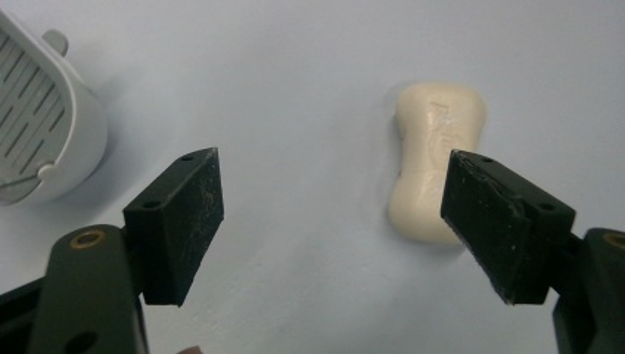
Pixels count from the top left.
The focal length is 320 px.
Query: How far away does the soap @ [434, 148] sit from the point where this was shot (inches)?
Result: 6.8 inches
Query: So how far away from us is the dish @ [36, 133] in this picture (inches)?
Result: 7.4 inches
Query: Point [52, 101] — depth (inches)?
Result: 7.3 inches
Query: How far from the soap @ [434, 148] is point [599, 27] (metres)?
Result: 0.160 metres
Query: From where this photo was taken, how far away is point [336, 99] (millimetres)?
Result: 215 millimetres
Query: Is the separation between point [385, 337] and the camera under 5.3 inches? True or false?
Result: false
